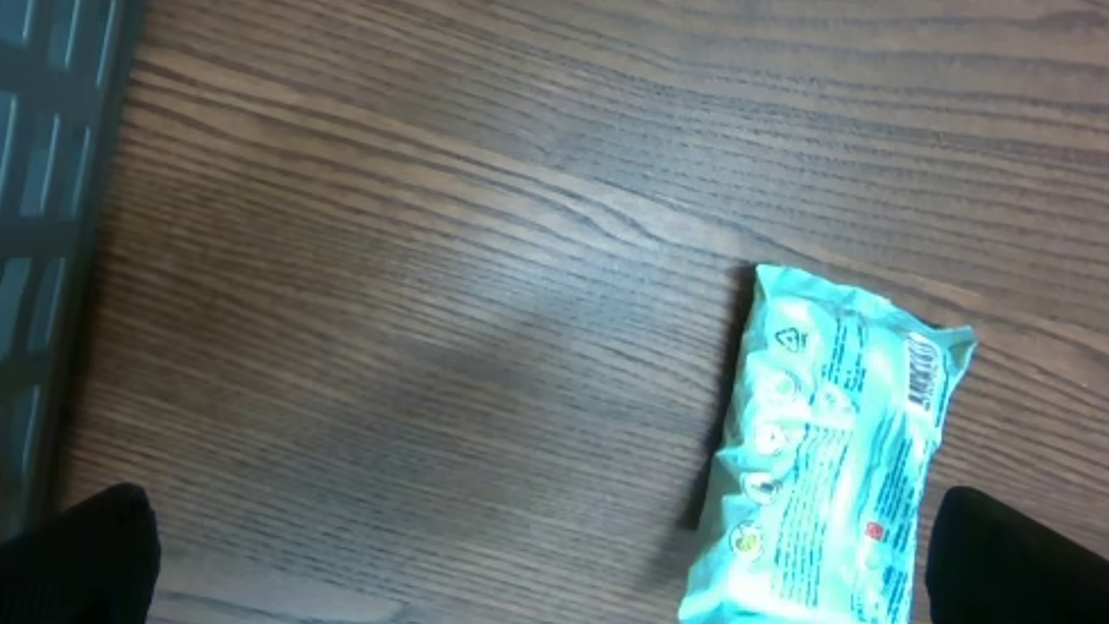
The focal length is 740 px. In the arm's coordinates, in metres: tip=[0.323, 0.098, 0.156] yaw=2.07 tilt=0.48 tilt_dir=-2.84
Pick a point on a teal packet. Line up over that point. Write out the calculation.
Teal packet: pixel (849, 371)
Going straight down, the gripper lands at: (479, 368)
Offset right in the image: about 0.125 m
Offset up in the image: about 0.001 m
Image right, in the arm's axes = (cos(yaw), sin(yaw)) = (cos(2.07), sin(2.07)) = (-0.479, 0.878)
Image up, in the arm's axes = (-sin(yaw), cos(yaw)) = (-0.878, -0.479)
Move = offset right * image right + offset up * image up = 0.125 * (-0.479, 0.878) + 0.001 * (-0.878, -0.479) = (-0.061, 0.109) m
New position = tip + move = (0.323, 0.098) + (-0.061, 0.109) = (0.262, 0.207) m
Distance to move = sqrt((-0.061)^2 + 0.109^2) = 0.125 m
Lined up already (within 0.02 m)? 0.125 >= 0.02, so no
